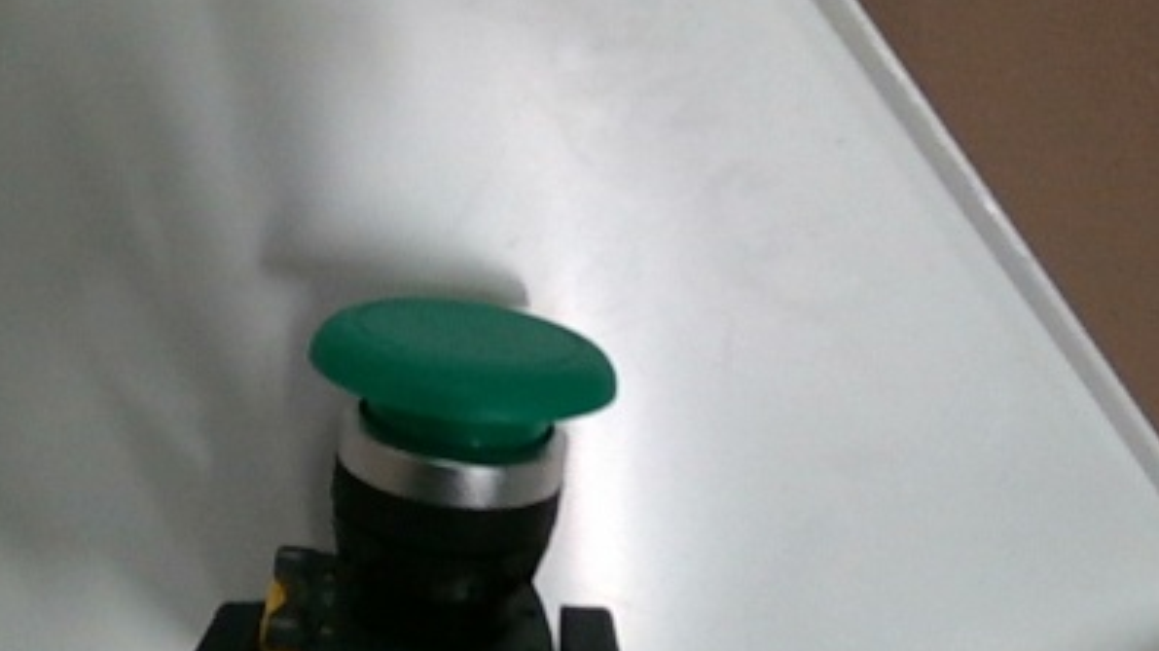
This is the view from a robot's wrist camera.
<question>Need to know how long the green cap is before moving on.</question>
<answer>Roughly 3.8 centimeters.</answer>
